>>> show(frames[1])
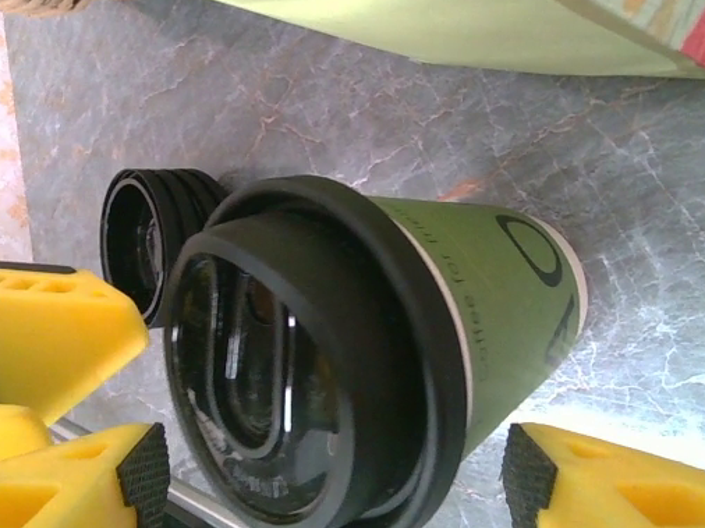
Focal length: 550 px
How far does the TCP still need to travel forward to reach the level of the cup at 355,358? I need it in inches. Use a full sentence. The forward distance from the fingertips along the gripper's axis to the cup at 355,358 is 0.4in.
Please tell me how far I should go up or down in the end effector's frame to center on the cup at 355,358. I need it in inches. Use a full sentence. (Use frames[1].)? In end-effector coordinates, the vertical delta from the gripper's pointing axis to the cup at 355,358 is 0.4in up.
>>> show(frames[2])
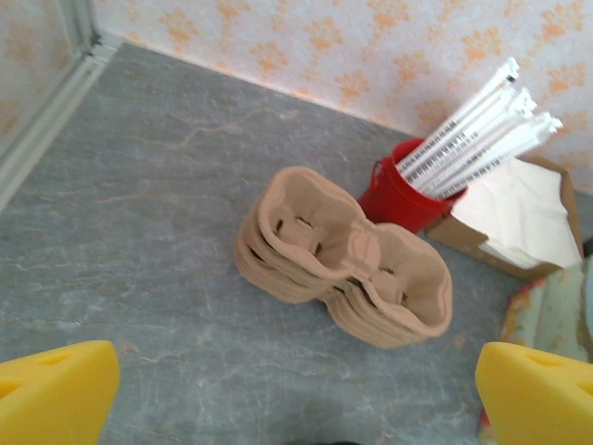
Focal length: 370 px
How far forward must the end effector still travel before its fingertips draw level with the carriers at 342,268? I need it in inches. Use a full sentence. The carriers at 342,268 lie ahead of the gripper tips, along the gripper axis, by 8.3in.
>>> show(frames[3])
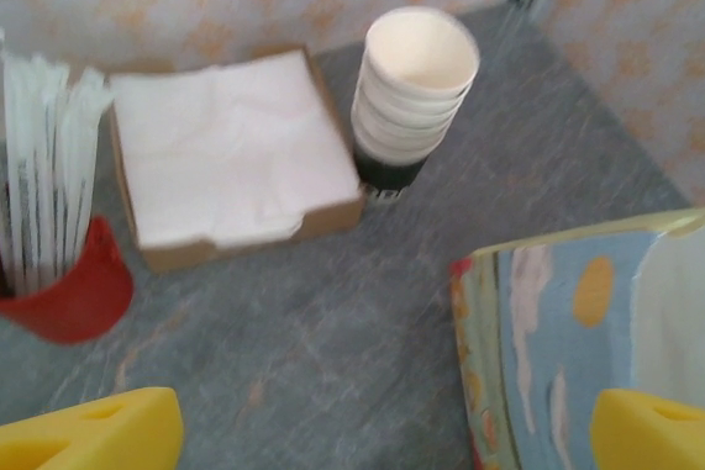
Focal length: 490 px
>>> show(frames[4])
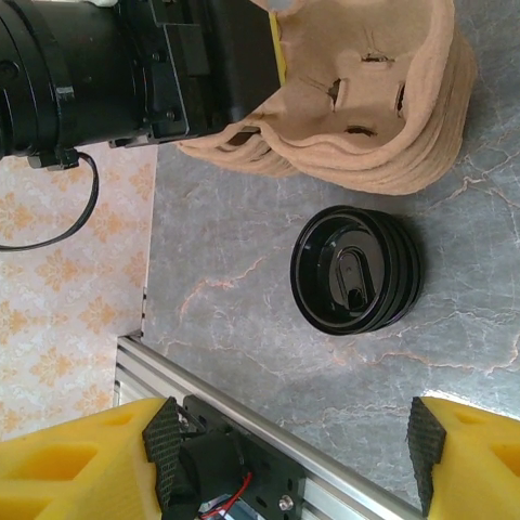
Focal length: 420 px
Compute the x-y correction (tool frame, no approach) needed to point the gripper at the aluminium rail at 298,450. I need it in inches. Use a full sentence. Lining up the fingers on the aluminium rail at 298,450 means moving them 0.2in right and 10.3in down.
